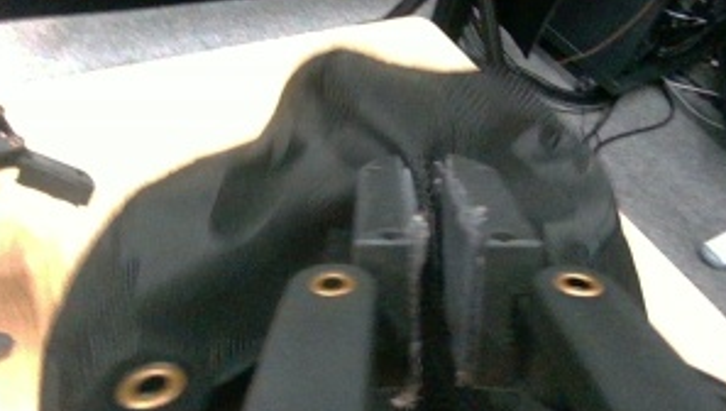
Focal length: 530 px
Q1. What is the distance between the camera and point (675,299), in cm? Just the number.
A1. 46.0

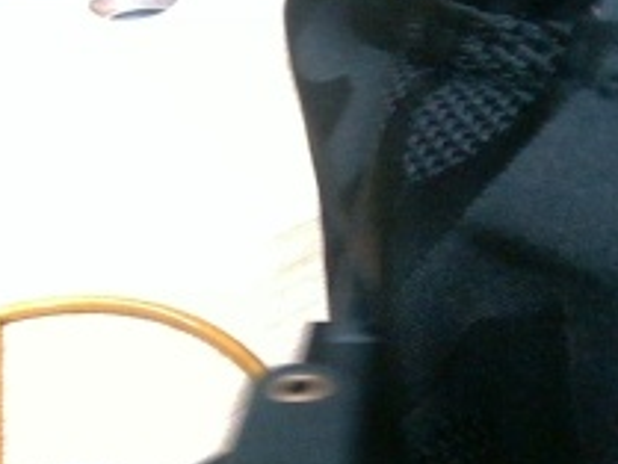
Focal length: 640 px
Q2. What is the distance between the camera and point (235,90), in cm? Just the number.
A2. 31.6

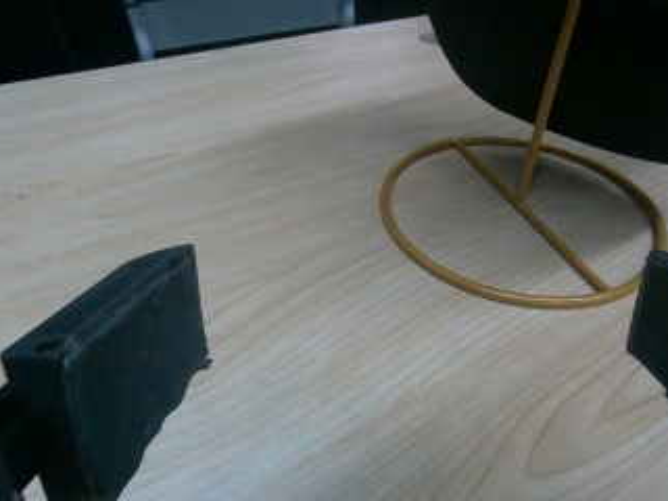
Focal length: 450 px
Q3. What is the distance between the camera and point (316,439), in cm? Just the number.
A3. 16.2

